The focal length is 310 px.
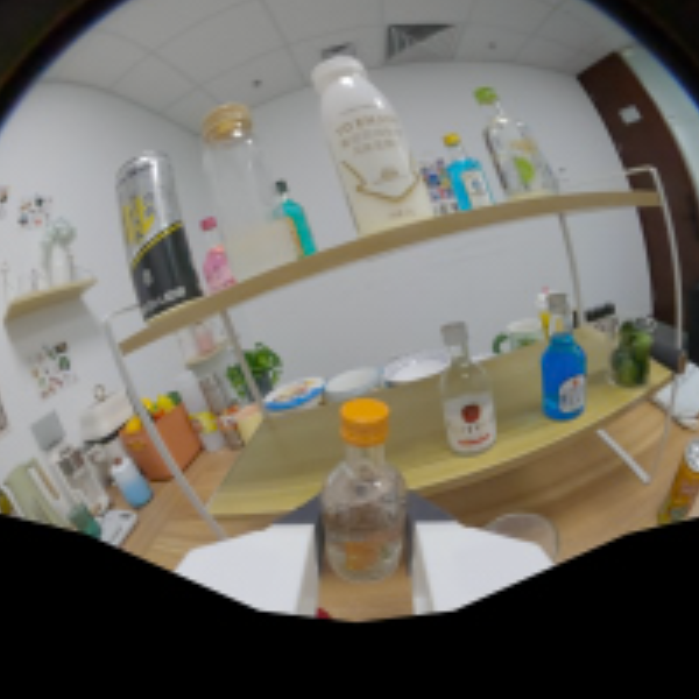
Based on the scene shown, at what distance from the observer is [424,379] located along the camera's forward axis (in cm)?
37.4

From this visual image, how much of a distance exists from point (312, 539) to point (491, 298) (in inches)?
82.76

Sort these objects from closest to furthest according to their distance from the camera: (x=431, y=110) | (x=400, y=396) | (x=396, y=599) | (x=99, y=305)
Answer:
(x=396, y=599), (x=400, y=396), (x=99, y=305), (x=431, y=110)

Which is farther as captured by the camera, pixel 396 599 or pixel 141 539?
pixel 141 539

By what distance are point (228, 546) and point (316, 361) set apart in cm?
206.0

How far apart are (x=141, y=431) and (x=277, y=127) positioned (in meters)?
2.105

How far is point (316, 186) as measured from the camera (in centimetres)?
181.2

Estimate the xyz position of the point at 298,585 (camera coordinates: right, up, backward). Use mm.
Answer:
(-14, -62, -61)

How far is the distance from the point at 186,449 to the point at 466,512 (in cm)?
66.8

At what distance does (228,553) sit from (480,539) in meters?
0.078

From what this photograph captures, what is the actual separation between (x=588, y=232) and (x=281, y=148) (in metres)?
2.393

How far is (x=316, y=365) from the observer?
6.999 ft

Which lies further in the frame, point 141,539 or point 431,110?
point 431,110

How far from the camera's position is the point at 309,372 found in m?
2.150

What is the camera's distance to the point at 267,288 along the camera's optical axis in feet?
0.549

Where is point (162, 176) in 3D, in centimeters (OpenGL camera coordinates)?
(-15.0, 13.7, -17.8)

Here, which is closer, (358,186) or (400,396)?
(358,186)

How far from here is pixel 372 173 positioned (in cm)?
15.8

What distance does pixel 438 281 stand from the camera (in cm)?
191.3

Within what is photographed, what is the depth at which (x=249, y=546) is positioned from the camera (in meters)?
0.079

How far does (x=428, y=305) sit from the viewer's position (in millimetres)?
1962

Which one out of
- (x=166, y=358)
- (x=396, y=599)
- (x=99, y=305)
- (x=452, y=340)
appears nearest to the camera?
(x=452, y=340)

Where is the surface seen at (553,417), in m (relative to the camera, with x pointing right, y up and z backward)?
(0.164, -0.055, -0.202)
